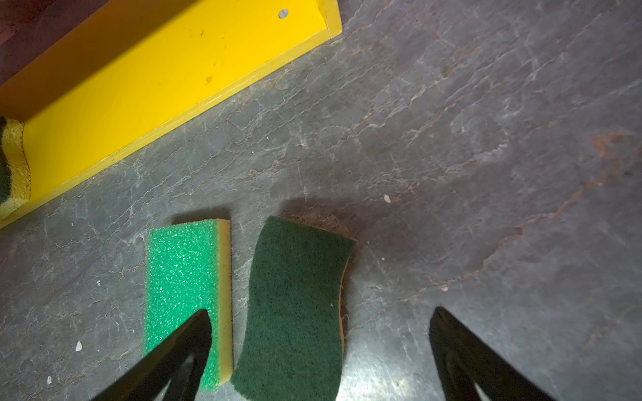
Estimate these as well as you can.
From the camera's view, is the claim 'the bright green-topped rectangular sponge at pixel x=188, y=249 is not right of the dark green wavy sponge at pixel x=291, y=361' mistaken?
no
In which direction, rightward or leftward from the camera, would a sideways sweep of the dark green wavy sponge at pixel x=291, y=361 bring it into contact with the bright green-topped rectangular sponge at pixel x=188, y=249?
leftward
